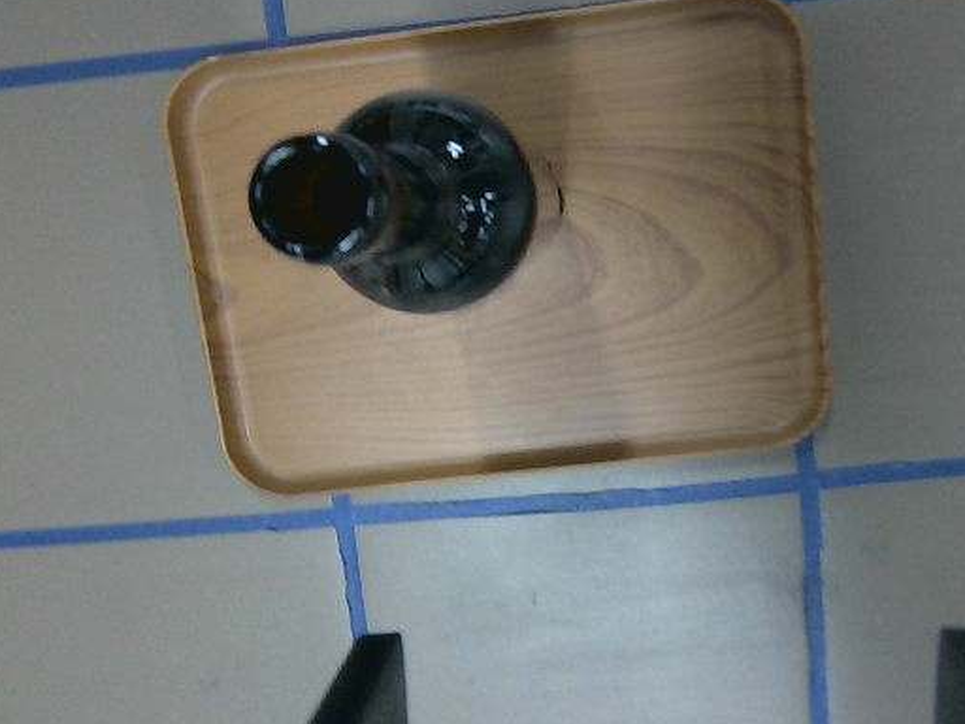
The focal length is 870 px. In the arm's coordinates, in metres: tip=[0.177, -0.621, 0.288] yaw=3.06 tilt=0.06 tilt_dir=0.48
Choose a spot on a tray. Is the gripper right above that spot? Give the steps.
Tray: at (656, 330)
Where the gripper would land: (649, 375)
Gap right in the image ≈ 0.003 m
Gap up in the image ≈ 0.023 m
Image right, in the arm's axes = (cos(yaw), sin(yaw)) = (cos(3.06), sin(3.06)) = (-0.997, 0.082)
Image up, in the arm's axes = (-sin(yaw), cos(yaw)) = (-0.082, -0.997)
Move = gap right * image right + gap up * image up = 0.003 * (-0.997, 0.082) + 0.023 * (-0.082, -0.997) = (-0.005, -0.023) m
Target = tip + move = (0.177, -0.621) + (-0.005, -0.023) = (0.172, -0.644) m
Length of the move = sqrt((-0.005)^2 + (-0.023)^2) = 0.024 m
Lined up (within 0.02 m)? 0.024 >= 0.02, so no
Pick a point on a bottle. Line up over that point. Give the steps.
Bottle: at (423, 202)
Where the gripper would land: (649, 375)
Gap right in the image ≈ -0.060 m
Gap up in the image ≈ 0.084 m
Image right, in the arm's axes = (cos(yaw), sin(yaw)) = (cos(3.06), sin(3.06)) = (-0.997, 0.082)
Image up, in the arm's axes = (-sin(yaw), cos(yaw)) = (-0.082, -0.997)
Move = gap right * image right + gap up * image up = -0.060 * (-0.997, 0.082) + 0.084 * (-0.082, -0.997) = (0.053, -0.089) m
Target = tip + move = (0.177, -0.621) + (0.053, -0.089) = (0.230, -0.710) m
Length of the move = sqrt(0.053^2 + (-0.089)^2) = 0.104 m
Lined up to begin with (within 0.02 m)? 0.104 >= 0.02, so no
